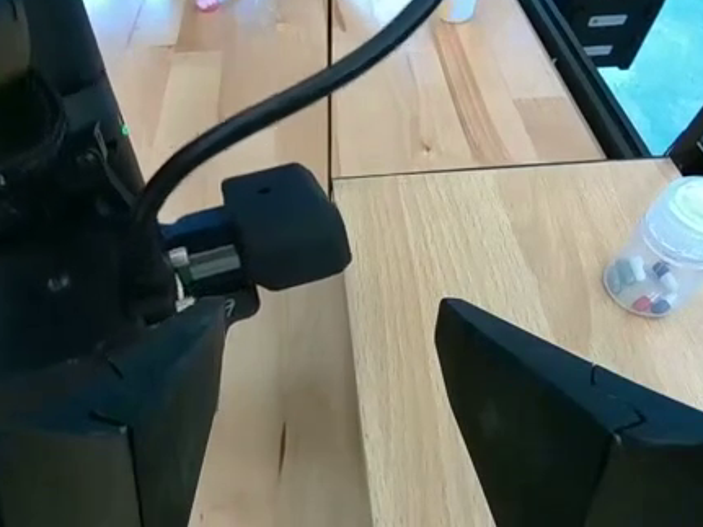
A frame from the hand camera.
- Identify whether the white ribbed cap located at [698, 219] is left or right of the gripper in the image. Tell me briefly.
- Right for the white ribbed cap located at [698, 219].
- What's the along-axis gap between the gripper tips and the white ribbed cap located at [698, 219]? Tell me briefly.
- 9.9 cm forward.
